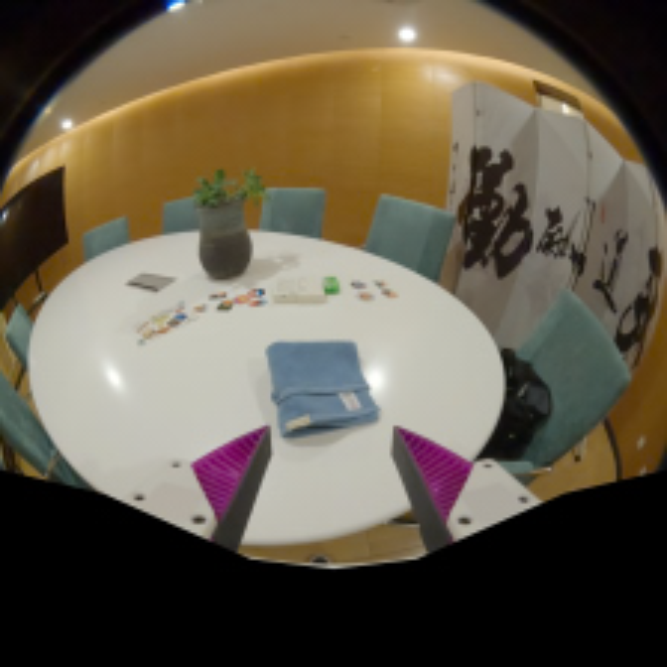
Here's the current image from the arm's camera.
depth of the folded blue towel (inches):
18.2
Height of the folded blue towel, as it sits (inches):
2.6
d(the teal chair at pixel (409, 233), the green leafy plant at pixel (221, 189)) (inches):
39.6
